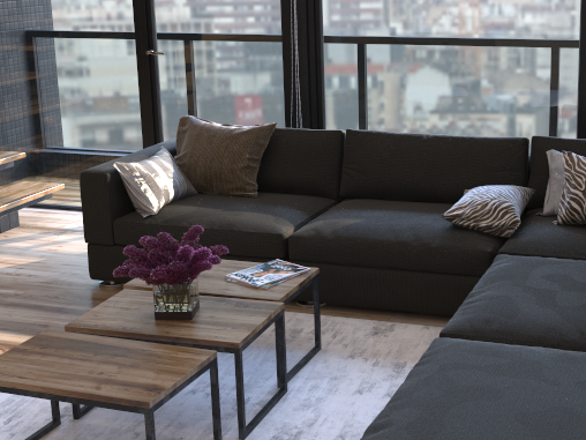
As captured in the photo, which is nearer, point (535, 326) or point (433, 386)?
point (433, 386)

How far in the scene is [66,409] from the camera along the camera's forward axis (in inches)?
150

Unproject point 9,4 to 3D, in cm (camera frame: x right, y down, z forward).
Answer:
(-172, -133, 648)

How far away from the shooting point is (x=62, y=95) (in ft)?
21.3

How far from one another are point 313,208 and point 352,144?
41cm

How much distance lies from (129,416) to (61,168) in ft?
10.6

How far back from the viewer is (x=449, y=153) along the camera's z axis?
5020 mm

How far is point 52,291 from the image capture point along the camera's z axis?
16.8 ft

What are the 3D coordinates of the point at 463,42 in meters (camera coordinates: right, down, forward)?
(0.92, -0.96, 5.43)

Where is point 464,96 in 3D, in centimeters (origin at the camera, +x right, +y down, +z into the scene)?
(93, -67, 551)

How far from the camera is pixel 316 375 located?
397 centimetres

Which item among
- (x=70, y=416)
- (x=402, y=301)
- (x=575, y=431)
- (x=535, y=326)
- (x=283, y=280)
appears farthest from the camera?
(x=402, y=301)

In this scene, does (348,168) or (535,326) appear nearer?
(535,326)

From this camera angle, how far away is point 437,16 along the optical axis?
545 centimetres

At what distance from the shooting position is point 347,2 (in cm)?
564

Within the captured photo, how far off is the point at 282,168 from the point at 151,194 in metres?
0.73

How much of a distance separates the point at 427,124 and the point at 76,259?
2031 millimetres

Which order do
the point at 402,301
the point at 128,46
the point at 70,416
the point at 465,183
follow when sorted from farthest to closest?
the point at 128,46 > the point at 465,183 > the point at 402,301 > the point at 70,416

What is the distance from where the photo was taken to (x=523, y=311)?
3.49m

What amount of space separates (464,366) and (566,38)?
2702mm

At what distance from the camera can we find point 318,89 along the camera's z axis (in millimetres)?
5814

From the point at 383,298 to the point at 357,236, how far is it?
0.99ft

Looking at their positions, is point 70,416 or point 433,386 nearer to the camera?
point 433,386
